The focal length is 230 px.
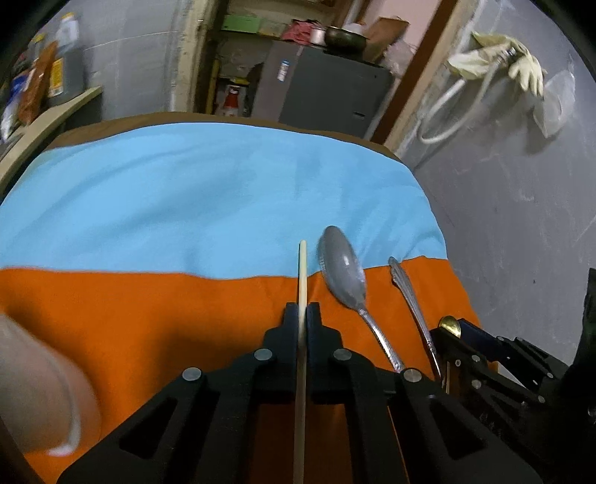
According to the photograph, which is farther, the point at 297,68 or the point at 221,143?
the point at 297,68

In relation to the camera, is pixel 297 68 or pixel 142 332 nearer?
pixel 142 332

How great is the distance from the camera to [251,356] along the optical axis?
0.08 meters

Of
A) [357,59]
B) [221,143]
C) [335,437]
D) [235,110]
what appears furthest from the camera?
[235,110]

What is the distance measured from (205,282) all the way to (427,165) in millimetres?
872

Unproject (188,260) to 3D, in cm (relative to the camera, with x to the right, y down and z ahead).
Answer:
(-6.4, 0.5, 12.2)

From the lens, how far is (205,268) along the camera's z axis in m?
0.12

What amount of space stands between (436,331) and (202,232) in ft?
0.60

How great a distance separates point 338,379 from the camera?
0.230 feet

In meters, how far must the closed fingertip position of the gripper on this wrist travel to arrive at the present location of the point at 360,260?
0.06

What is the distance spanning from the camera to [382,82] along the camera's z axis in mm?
811

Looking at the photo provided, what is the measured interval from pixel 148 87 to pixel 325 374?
64.9 centimetres

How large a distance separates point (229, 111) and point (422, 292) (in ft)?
4.99

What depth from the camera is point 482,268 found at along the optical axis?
538mm

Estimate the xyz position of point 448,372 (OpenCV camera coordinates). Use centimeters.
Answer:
(11.1, 9.0, 12.5)

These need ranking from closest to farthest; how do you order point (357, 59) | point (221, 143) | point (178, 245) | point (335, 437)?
1. point (335, 437)
2. point (178, 245)
3. point (221, 143)
4. point (357, 59)

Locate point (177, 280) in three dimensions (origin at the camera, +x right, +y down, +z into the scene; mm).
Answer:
(-67, 16, 112)

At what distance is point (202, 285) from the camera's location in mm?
117

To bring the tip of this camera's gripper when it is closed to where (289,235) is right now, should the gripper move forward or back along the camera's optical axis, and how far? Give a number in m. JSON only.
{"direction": "forward", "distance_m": 0.025}

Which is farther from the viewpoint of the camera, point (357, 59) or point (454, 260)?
point (357, 59)

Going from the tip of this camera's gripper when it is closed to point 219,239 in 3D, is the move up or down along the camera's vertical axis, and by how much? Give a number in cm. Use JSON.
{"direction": "up", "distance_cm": 4.2}

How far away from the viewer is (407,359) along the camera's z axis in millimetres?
129

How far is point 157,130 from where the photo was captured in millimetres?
154

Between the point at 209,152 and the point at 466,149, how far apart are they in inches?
30.55

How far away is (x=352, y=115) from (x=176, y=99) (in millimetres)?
820

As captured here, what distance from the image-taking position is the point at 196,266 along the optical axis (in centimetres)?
12.2

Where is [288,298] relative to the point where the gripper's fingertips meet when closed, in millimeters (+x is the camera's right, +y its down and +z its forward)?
(-6, -7, 0)
